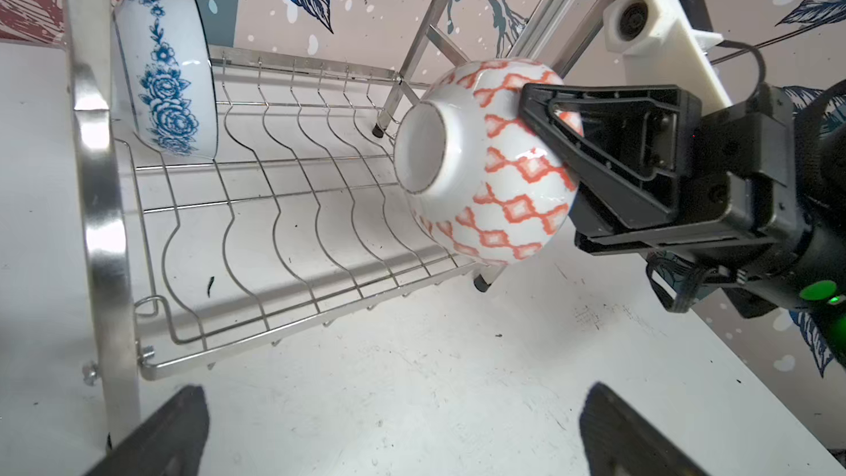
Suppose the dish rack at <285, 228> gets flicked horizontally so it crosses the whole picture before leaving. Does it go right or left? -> right
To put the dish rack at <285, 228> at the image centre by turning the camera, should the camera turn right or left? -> left
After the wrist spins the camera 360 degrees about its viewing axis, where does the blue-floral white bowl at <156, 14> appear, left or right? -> left
